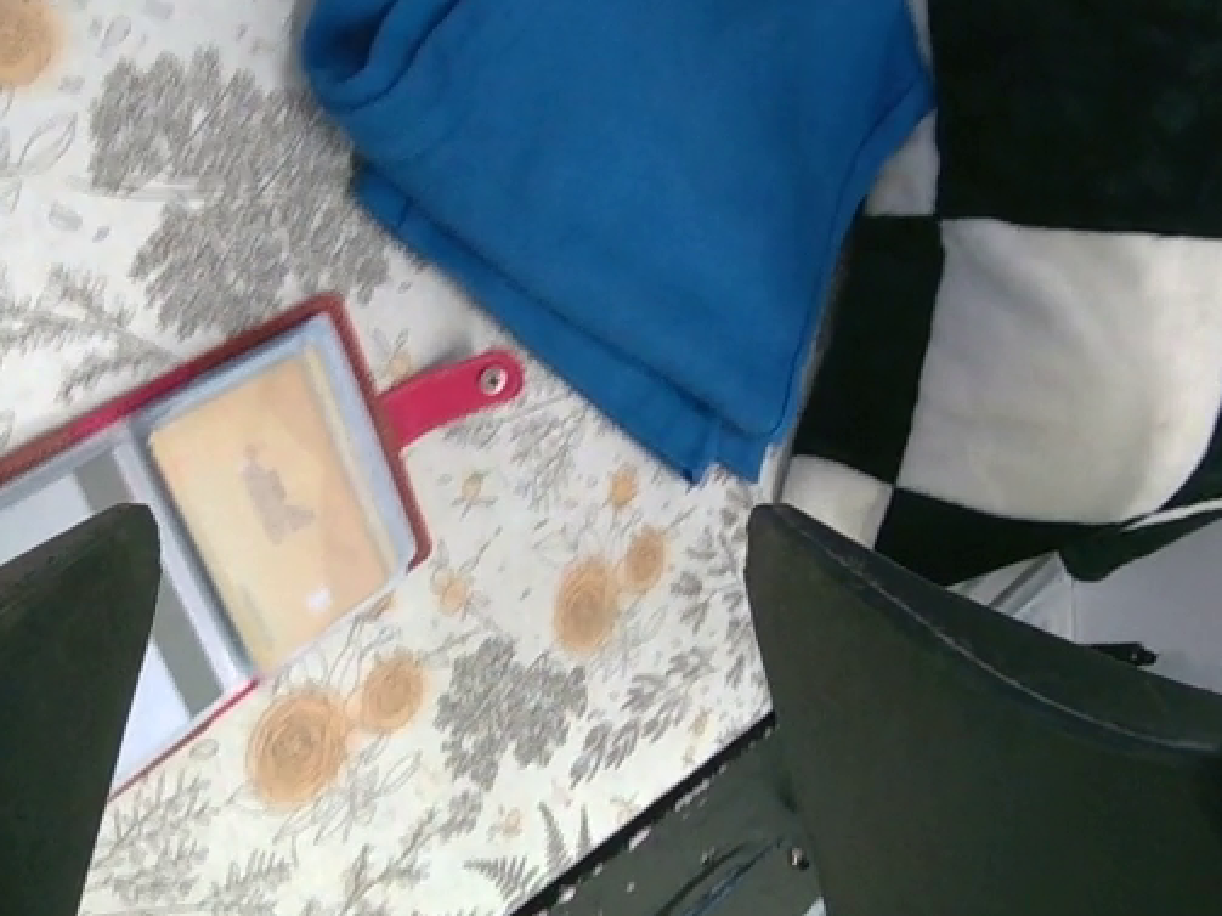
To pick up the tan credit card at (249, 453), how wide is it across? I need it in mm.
57 mm
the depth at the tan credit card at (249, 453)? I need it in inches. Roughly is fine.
13 in
